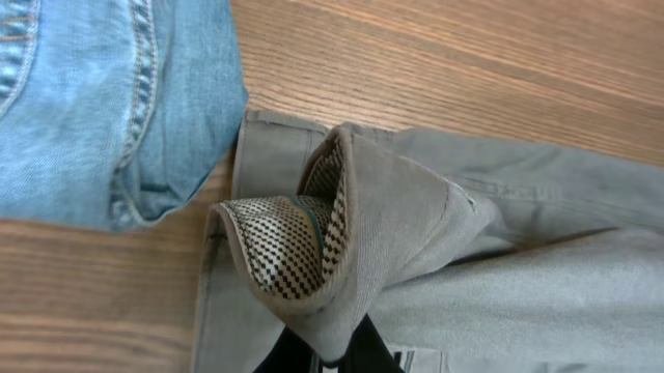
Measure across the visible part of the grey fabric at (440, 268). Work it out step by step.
True span ≈ 14.9 cm
Edge pixels: (432, 348), (455, 134)
Span in pixels = √((455 − 432)² + (348 − 134)²) = 215 px
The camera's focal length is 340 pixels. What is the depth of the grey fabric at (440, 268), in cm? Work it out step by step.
Distance = focal length × true span / span in pixels = 340 × 14.9 / 215 = 23.6 cm
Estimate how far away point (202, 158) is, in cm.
18.9
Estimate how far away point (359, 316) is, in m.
0.07
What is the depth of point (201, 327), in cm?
19.0
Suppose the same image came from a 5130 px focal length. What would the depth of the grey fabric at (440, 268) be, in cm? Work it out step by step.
Distance = focal length × true span / span in pixels = 5130 × 14.9 / 215 = 355.5 cm
